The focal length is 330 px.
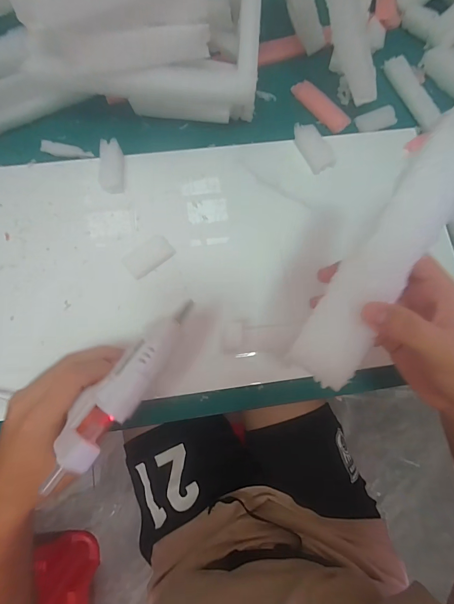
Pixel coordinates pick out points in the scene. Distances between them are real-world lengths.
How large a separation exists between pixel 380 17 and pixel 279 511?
705mm

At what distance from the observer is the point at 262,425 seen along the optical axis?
506mm

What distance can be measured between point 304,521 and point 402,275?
0.368 meters

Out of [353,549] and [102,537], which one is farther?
[102,537]

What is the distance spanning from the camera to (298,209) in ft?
1.298

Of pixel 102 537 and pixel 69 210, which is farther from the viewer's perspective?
pixel 102 537

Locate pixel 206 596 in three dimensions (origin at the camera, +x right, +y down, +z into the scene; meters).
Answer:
(-0.021, 0.299, 0.330)

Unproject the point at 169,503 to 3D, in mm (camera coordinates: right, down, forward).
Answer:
(-80, 280, 453)

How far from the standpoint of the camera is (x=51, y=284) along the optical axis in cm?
36.9

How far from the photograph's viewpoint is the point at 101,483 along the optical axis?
101.1cm

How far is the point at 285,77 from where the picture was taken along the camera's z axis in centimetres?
45.5

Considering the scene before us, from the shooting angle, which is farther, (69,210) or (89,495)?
(89,495)

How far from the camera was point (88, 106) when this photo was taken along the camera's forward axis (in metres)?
0.440

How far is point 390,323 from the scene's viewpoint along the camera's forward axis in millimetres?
200

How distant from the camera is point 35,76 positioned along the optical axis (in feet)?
1.178

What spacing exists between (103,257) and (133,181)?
10.5cm

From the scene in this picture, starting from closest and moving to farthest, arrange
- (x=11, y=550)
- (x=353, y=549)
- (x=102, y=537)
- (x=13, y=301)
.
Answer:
(x=11, y=550), (x=13, y=301), (x=353, y=549), (x=102, y=537)

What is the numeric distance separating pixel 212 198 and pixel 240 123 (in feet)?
0.410

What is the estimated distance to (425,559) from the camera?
3.052ft

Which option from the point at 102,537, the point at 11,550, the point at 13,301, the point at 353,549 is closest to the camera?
the point at 11,550

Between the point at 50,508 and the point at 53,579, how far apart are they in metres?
0.207

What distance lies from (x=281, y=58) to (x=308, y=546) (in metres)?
0.645

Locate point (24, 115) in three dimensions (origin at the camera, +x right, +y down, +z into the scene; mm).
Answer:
(-248, -229, 401)
